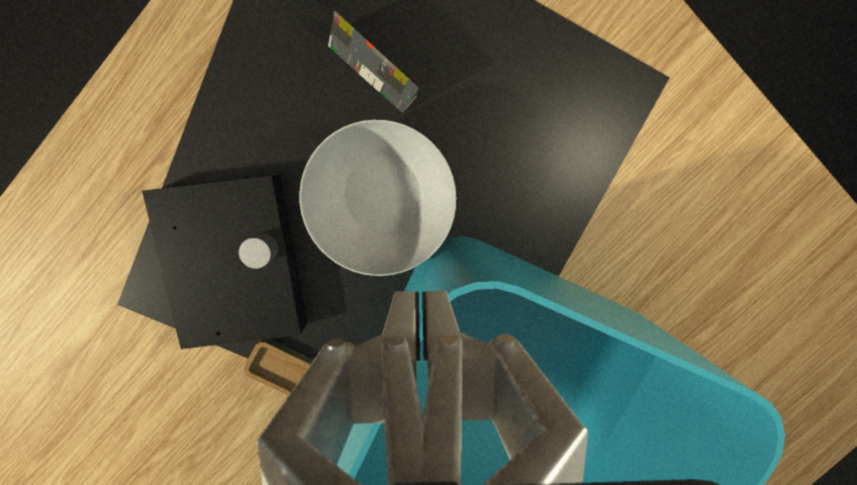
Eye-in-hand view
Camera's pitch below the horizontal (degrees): 79°
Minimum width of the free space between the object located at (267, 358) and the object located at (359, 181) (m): 0.146m
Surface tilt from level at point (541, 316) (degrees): 0°
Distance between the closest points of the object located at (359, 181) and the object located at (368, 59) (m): 0.035m
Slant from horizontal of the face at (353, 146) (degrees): 57°
